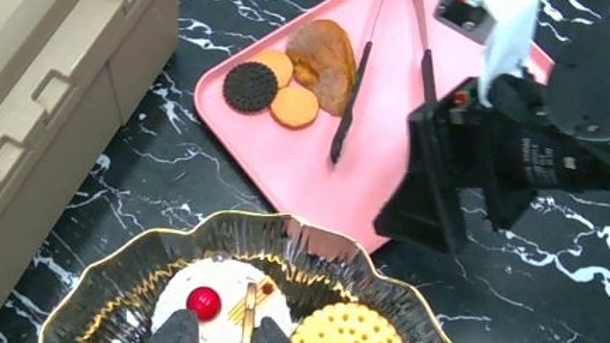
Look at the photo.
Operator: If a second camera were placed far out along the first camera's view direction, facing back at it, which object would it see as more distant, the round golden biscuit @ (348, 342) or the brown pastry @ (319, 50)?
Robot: The round golden biscuit
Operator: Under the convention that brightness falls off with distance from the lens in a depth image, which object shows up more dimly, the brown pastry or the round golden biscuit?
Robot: The brown pastry
